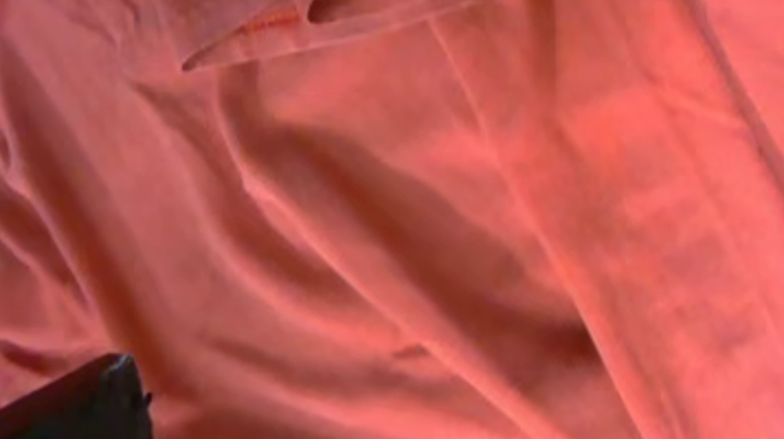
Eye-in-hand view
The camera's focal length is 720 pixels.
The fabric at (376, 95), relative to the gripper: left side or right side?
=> left
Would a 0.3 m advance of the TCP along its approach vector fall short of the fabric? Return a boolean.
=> false
